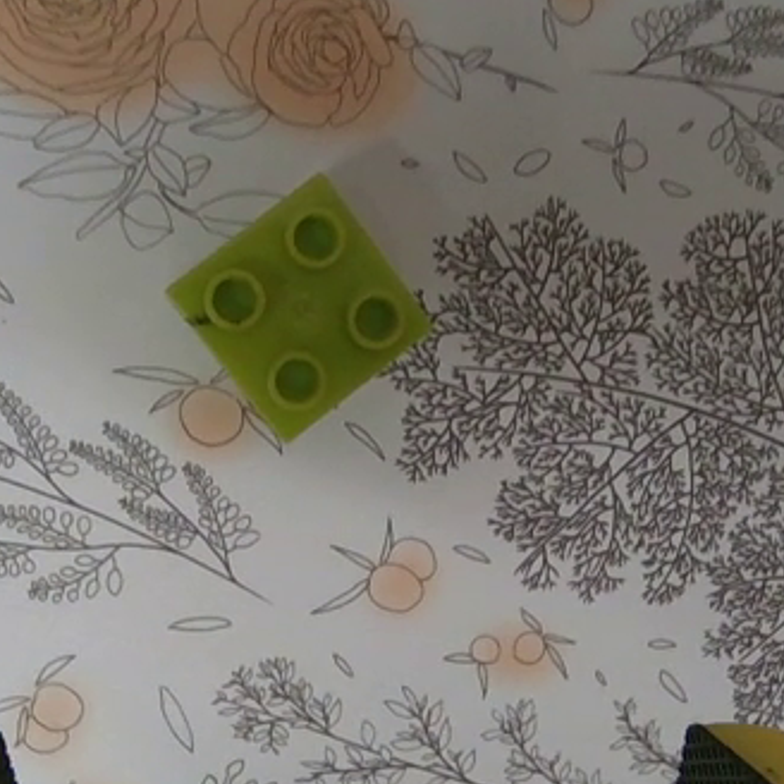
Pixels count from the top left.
Could a parallel gripper set to 20 millimetres close around the lime-green studded plastic brick?
no
